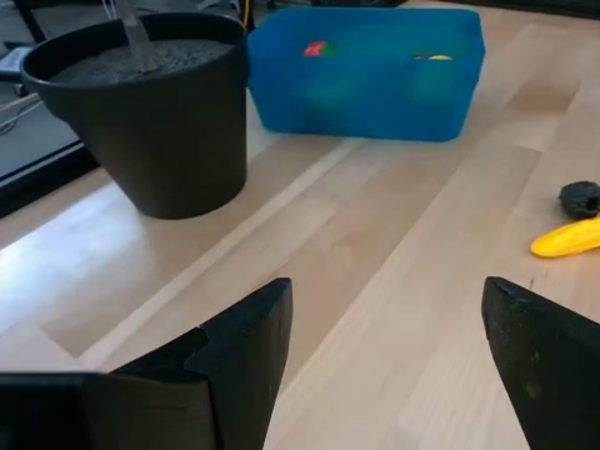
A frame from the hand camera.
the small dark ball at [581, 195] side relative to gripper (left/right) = right
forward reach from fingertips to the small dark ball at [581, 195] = 13 centimetres
